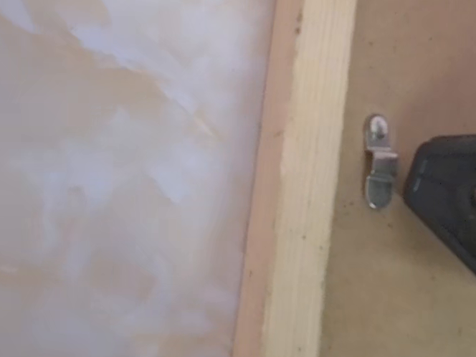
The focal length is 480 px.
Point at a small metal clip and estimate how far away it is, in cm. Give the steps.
Location: (381, 153)
Endpoints: (380, 114), (381, 208)
Span in the image = √((381 - 380)² + (208 - 114)²) = 94 px
Actual span ≈ 2.4 cm
Distance from the camera = focal length × actual span / span in the image = 480 × 2.4 / 94 = 12.3 cm
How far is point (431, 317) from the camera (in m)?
0.136
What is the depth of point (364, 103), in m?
0.132
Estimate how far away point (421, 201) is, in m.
0.121
